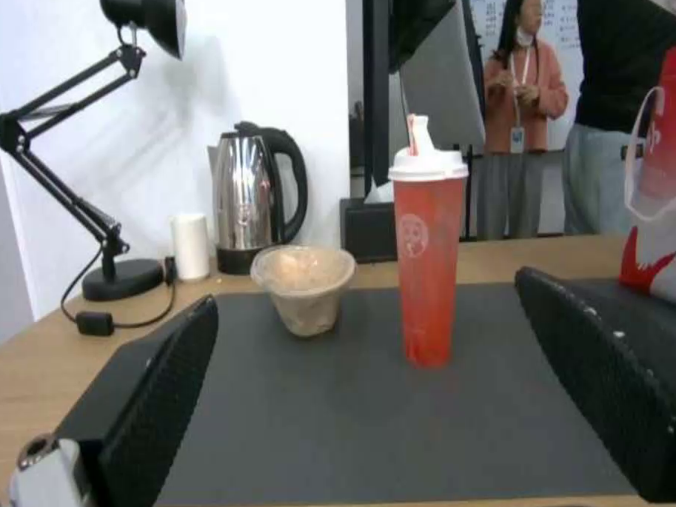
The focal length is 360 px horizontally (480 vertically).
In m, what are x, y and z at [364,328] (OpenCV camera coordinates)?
(0.039, 0.082, 0.529)

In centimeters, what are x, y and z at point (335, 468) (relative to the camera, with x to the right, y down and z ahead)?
(-0.2, 13.6, 30.4)

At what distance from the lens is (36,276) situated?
93.4cm

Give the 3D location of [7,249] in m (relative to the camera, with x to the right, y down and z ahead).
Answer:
(-0.828, -0.008, 0.894)

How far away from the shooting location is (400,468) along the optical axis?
0.299m

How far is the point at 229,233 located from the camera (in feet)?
2.478

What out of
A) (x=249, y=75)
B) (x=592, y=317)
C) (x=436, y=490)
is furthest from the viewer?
(x=249, y=75)

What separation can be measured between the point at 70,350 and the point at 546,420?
60.8 cm

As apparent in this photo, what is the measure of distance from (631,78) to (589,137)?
0.499ft

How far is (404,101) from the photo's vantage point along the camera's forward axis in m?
2.161

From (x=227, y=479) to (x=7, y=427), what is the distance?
0.869ft

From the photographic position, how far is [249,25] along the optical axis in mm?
819

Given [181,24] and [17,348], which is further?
[181,24]

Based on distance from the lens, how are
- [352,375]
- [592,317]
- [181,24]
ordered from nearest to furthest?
[592,317] → [352,375] → [181,24]

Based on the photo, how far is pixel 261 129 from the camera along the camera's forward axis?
0.783 metres

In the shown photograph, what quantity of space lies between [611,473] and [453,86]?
5.690 ft

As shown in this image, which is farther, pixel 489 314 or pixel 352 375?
pixel 489 314

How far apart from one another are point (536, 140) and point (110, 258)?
2.512 m

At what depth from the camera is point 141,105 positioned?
854 mm

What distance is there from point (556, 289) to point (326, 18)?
2.677ft

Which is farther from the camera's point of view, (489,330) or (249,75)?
(249,75)

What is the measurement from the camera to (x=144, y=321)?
0.592 meters

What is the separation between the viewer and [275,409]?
376 millimetres
